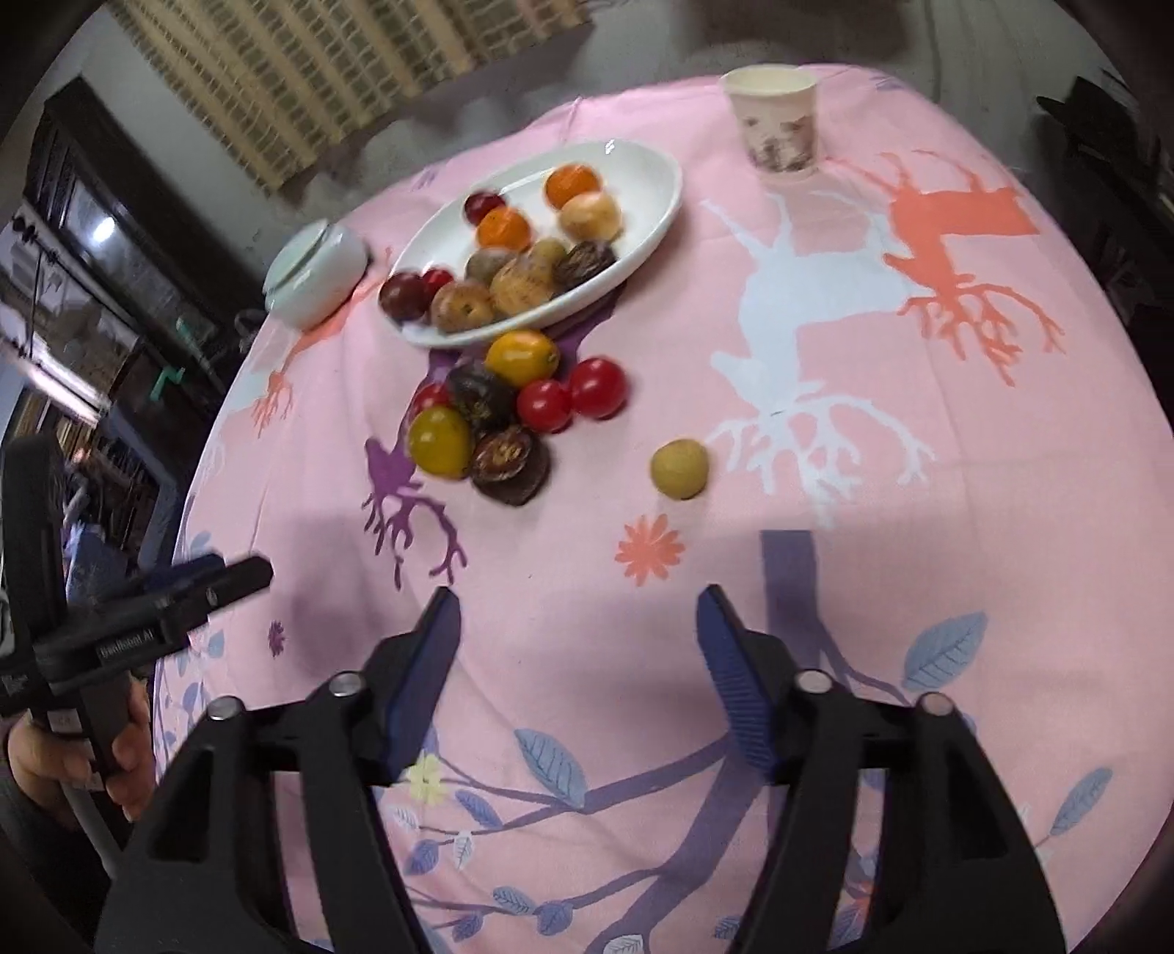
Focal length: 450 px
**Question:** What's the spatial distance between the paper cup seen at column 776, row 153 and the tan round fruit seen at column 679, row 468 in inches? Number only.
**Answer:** 10.1

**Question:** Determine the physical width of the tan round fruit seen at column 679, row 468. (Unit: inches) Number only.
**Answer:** 1.0

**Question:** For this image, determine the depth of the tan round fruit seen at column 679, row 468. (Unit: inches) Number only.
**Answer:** 7.5

